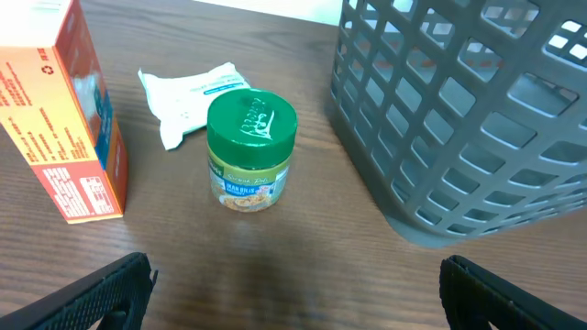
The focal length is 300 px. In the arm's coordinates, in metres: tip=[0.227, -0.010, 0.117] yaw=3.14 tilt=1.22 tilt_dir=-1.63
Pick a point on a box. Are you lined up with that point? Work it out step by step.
Box: at (70, 137)
Going straight down, the gripper lands: below the image
Error right in the image ≈ -0.125 m
Error up in the image ≈ 0.087 m
Image right, in the arm's axes = (cos(yaw), sin(yaw)) = (cos(3.14), sin(3.14)) = (-1.000, 0.002)
Image up, in the arm's axes = (-sin(yaw), cos(yaw)) = (-0.002, -1.000)
Move = error right × image right + error up × image up = -0.125 × (-1.000, 0.002) + 0.087 × (-0.002, -1.000) = (0.125, -0.087) m
Goal = tip + move = (0.227, -0.010) + (0.125, -0.087) = (0.352, -0.097) m
Distance to move = √(0.125² + (-0.087)²) = 0.152 m
Lined up (within 0.02 m)? 0.152 ≥ 0.02, so no
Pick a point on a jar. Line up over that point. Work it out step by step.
Jar: at (249, 151)
Going straight down, the gripper lands: below the image
Error right in the image ≈ -0.022 m
Error up in the image ≈ 0.102 m
Image right, in the arm's axes = (cos(yaw), sin(yaw)) = (cos(3.14), sin(3.14)) = (-1.000, 0.002)
Image up, in the arm's axes = (-sin(yaw), cos(yaw)) = (-0.002, -1.000)
Move = error right × image right + error up × image up = -0.022 × (-1.000, 0.002) + 0.102 × (-0.002, -1.000) = (0.022, -0.102) m
Goal = tip + move = (0.227, -0.010) + (0.022, -0.102) = (0.249, -0.112) m
Distance to move = √(0.022² + (-0.102)²) = 0.104 m
Lined up already (within 0.02 m)? 0.104 ≥ 0.02, so no
